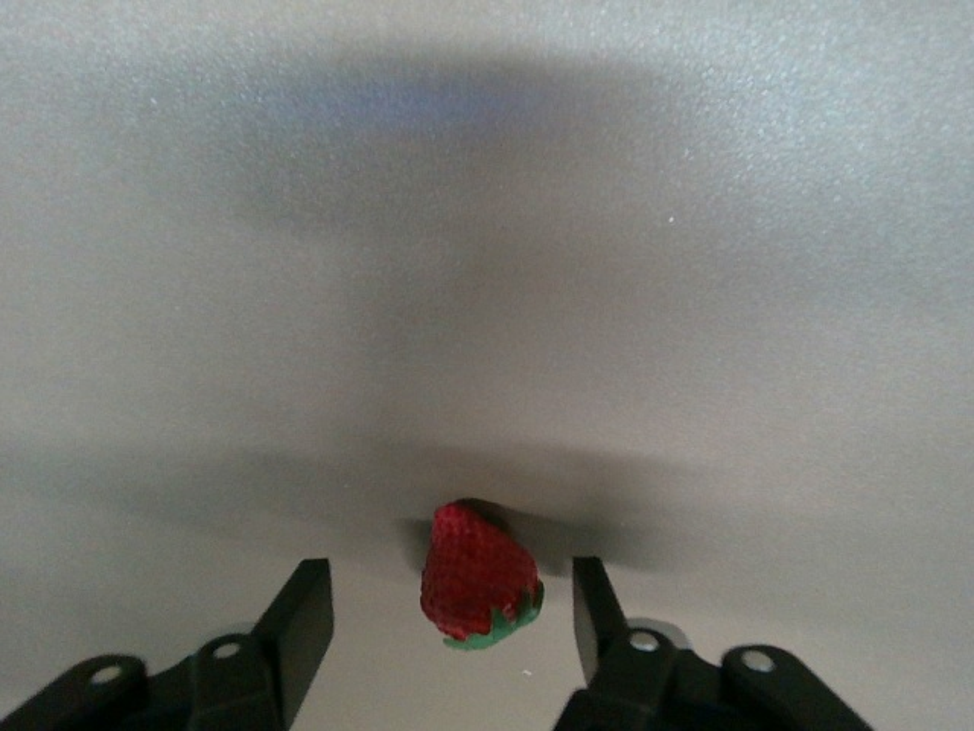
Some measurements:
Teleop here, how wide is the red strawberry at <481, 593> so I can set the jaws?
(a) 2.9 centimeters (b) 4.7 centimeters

(a) 2.9 centimeters

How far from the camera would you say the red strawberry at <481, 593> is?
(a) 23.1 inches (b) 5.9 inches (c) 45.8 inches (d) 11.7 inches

(b) 5.9 inches

